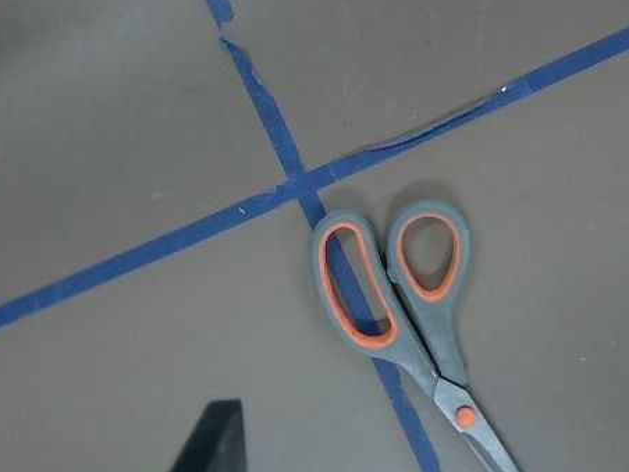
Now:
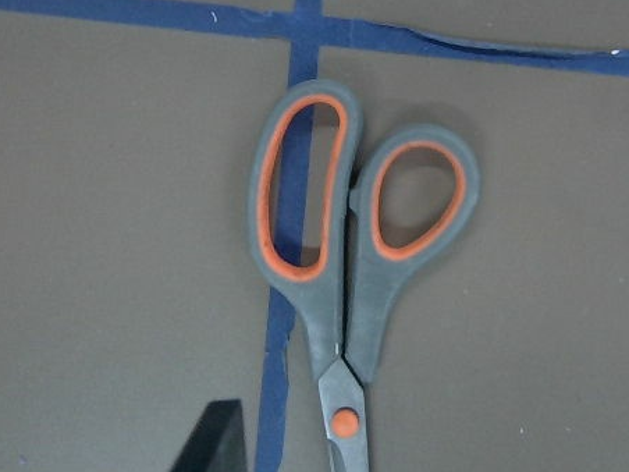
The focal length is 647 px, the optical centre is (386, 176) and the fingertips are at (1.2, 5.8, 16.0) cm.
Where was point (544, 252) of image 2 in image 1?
[532, 238]
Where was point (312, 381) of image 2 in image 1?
[430, 401]
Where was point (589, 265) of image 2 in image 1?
[565, 230]
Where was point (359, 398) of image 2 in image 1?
[466, 396]
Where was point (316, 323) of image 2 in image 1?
[412, 364]
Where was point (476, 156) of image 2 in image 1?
[453, 205]
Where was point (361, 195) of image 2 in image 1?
[394, 270]
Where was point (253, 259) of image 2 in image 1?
[350, 347]
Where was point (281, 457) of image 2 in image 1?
[437, 460]
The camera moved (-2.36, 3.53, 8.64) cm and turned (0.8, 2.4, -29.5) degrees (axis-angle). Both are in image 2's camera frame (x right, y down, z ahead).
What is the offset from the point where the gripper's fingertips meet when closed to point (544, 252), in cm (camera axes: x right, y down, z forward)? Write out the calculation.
Match in image 1: (532, 238)
Lens distortion: small
Corrected for the turn = (532, 238) rotated by (-0.8, -2.4, 29.5) degrees = (454, 303)
Parallax in x = 454 - 544 = -90 px
Pixels from centre = 454 - 386 = 68 px
Depth = (focal length · move right - pixels from centre · move ahead) / parallax = (647 · (-2.36) - 68 · 8.64) / (-90) = (-1526.92 - 587.52) / (-90) = -2114.44 / (-90) = 23.5 cm
Right of the camera = (x - centre x) · depth / focal length = (544 - 386) · 23.5 / 647 = 5.7 cm
Down from the camera = (y - centre y) · depth / focal length = (252 - 176) · 23.5 / 647 = 2.8 cm
From the fingertips = (right, down, depth) - fingertips = (5.7, 2.8, 23.5) - (1.2, 5.8, 16.0) = (4.5, -3.0, 7.5) cm
Would closing now pinch that exact spot? no
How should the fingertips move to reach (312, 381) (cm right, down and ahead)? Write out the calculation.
Match in image 1: (430, 401)
Lens distortion: small
Corrected for the turn = (430, 401) rotated by (-0.8, -2.4, 29.5) degrees = (285, 397)
Parallax in x = 285 - 312 = -27 px
Pixels from centre = 285 - 386 = -101 px
Depth = (focal length · move right - pixels from centre · move ahead) / parallax = (647 · (-2.36) - (-101) · 8.64) / (-27) = (-1526.92 - (-872.64)) / (-27) = -654.28 / (-27) = 24.2 cm
Right of the camera = (x - centre x) · depth / focal length = (312 - 386) · 24.2 / 647 = -2.8 cm
Down from the camera = (y - centre y) · depth / focal length = (381 - 176) · 24.2 / 647 = 7.7 cm
From the fingertips = (right, down, depth) - fingertips = (-2.8, 7.7, 24.2) - (1.2, 5.8, 16.0) = (-4.0, 1.9, 8.2) cm
Would closing now pinch that exact spot? no
